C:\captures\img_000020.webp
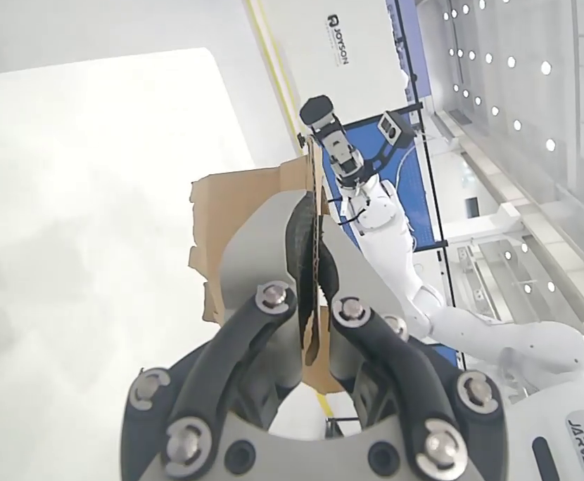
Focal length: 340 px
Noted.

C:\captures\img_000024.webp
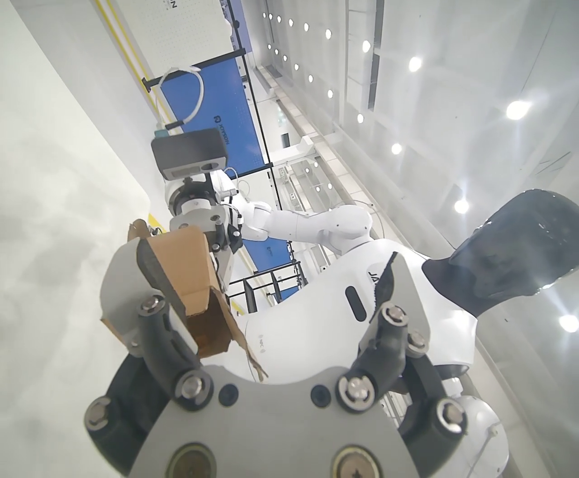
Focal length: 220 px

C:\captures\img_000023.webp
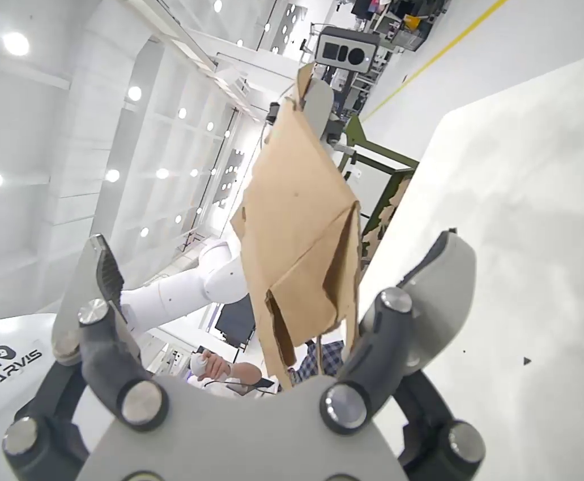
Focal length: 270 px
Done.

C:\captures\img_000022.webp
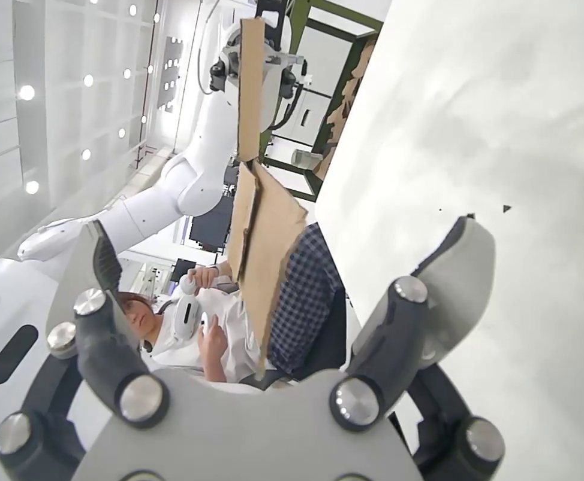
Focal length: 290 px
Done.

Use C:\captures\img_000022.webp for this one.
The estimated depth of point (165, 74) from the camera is six hundred twenty-two centimetres.
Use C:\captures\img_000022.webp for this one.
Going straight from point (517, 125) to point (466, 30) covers seventeen centimetres.
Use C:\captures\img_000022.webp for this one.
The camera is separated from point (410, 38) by forty-five centimetres.
